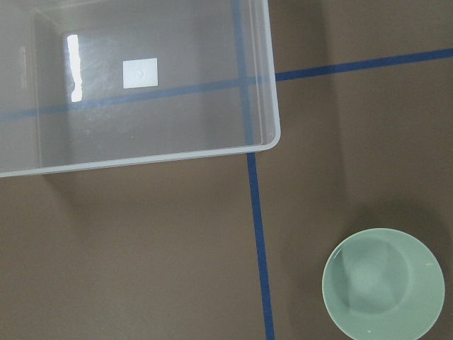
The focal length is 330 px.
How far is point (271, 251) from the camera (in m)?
0.384
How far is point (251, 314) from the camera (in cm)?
38.4
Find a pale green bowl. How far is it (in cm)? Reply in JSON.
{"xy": [384, 285], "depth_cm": 36.8}
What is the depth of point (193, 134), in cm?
40.0
